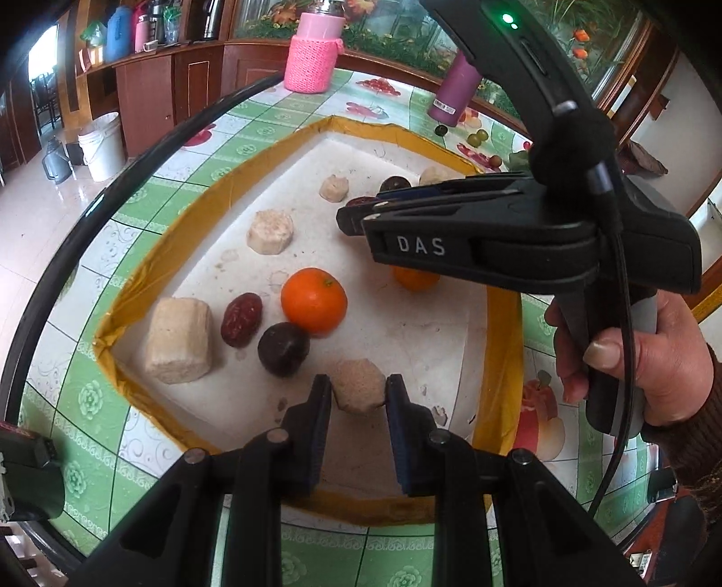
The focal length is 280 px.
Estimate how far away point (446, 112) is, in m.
0.40
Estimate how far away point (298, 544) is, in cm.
9.7
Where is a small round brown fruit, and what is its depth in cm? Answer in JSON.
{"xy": [284, 345], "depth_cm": 12.5}
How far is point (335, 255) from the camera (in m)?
0.18
